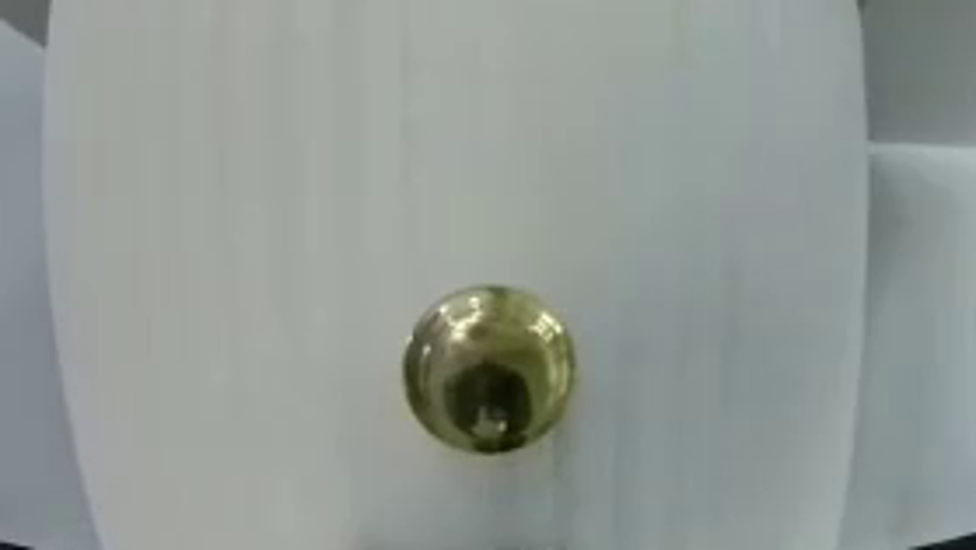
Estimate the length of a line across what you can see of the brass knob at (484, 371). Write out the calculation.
Physical size ≈ 3.6 cm
Edge pixels: (404, 371), (575, 371)
Size in pixels = 575 - 404 = 171 px
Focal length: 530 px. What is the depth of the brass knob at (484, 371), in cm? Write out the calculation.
Depth = focal length · physical size / size in pixels = 530 · 3.6 / 171 = 11.2 cm
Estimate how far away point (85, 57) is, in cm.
10.4
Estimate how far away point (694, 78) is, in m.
0.11
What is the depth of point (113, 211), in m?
0.11
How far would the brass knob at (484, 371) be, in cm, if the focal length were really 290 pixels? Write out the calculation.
Depth = focal length · physical size / size in pixels = 290 · 3.6 / 171 = 6.1 cm
